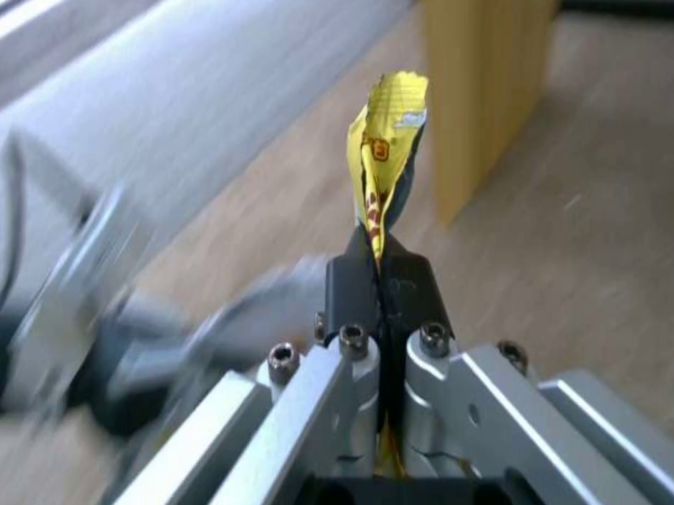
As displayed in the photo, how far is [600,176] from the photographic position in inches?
24.69

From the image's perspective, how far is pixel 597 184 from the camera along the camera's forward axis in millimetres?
621

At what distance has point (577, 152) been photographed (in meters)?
0.67

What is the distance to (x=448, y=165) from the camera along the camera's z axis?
592 mm

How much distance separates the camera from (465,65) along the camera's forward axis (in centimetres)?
54.0

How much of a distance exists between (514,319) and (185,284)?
707mm

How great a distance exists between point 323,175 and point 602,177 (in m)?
0.59

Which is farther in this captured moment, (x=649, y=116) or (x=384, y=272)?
(x=649, y=116)

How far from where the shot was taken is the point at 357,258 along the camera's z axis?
0.13 m

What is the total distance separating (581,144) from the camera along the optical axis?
2.239 ft

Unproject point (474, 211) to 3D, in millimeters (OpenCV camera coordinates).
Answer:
(269, -60, 680)

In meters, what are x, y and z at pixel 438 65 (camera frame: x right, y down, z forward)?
(0.146, -0.201, 0.496)

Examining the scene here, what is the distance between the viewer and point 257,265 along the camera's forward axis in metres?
0.80

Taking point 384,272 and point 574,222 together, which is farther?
point 574,222

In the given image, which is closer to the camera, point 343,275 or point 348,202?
point 343,275

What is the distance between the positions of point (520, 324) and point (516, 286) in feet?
0.18

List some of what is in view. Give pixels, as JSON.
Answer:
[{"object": "yellow wrapper", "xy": [386, 144]}]

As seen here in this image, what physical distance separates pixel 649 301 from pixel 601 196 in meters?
0.17
